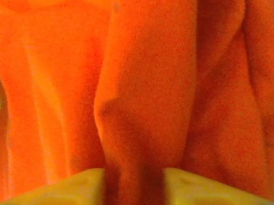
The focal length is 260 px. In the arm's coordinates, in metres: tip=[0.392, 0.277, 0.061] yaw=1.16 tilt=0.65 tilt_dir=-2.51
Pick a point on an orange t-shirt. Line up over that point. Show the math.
Orange t-shirt: at (137, 59)
Going straight down, the gripper lands at: (134, 179)
Gap right in the picture ≈ 0.001 m
Gap up in the picture ≈ 0.043 m
Picture right, in the arm's axes = (cos(yaw), sin(yaw)) = (cos(1.16), sin(1.16)) = (0.399, 0.917)
Picture up, in the arm's axes = (-sin(yaw), cos(yaw)) = (-0.917, 0.399)
Move = gap right × picture right + gap up × picture up = 0.001 × (0.399, 0.917) + 0.043 × (-0.917, 0.399) = (-0.039, 0.018) m
New position = tip + move = (0.392, 0.277) + (-0.039, 0.018) = (0.353, 0.295) m
Length of the move = √((-0.039)² + 0.018²) = 0.043 m
Lined up before the move (within 0.02 m)? 0.043 ≥ 0.02, so no
